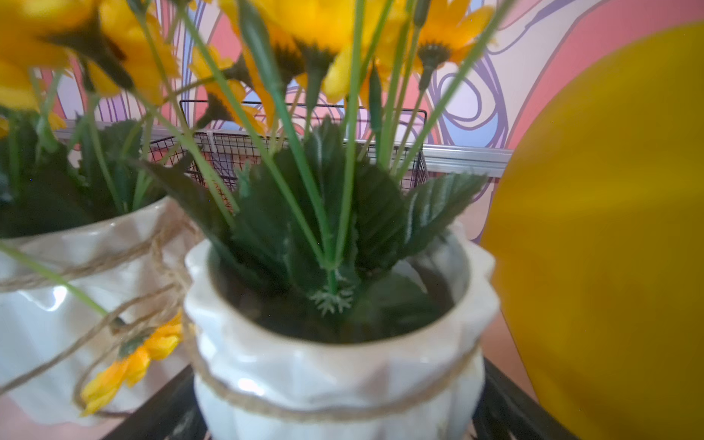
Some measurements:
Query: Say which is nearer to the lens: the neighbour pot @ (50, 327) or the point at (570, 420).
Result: neighbour pot @ (50, 327)
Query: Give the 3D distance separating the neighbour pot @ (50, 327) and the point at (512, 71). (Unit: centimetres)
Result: 44.6
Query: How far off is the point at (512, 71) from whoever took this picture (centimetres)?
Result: 33.1
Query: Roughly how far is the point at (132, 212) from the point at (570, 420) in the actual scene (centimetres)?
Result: 18.1
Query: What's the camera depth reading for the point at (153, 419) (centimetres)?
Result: 6.0
